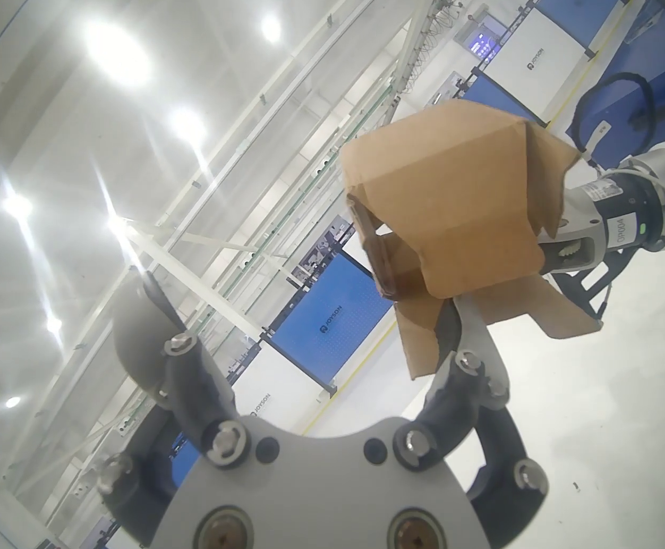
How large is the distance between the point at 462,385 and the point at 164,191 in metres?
5.33

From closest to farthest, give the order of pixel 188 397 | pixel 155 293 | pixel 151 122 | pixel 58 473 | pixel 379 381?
pixel 188 397
pixel 155 293
pixel 379 381
pixel 151 122
pixel 58 473

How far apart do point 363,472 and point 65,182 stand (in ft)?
15.61

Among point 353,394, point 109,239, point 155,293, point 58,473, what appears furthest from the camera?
point 58,473

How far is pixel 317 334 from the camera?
127.17 inches

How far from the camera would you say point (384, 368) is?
2.56 m

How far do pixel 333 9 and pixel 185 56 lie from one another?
2.67 metres

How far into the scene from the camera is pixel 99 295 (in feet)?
13.96

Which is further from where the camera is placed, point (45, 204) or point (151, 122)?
point (151, 122)

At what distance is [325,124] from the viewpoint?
223.17 inches

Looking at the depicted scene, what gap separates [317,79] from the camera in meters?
4.99

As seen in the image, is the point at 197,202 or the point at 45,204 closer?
the point at 45,204

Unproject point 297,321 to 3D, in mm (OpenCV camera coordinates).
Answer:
(-448, 602, 3275)

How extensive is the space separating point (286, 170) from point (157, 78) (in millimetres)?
2891

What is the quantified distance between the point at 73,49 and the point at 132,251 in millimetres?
2871

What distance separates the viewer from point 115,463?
6.1cm

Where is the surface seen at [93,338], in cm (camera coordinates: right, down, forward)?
(-459.7, 124.0, 451.6)

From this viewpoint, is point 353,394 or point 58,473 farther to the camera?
point 58,473

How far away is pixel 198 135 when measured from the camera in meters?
4.11

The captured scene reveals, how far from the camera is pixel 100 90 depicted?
2.79 meters

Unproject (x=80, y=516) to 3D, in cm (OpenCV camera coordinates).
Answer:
(-462.7, 445.8, 388.0)

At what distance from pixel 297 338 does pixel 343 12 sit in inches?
218.62

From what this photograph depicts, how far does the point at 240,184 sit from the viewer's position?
525.8 cm
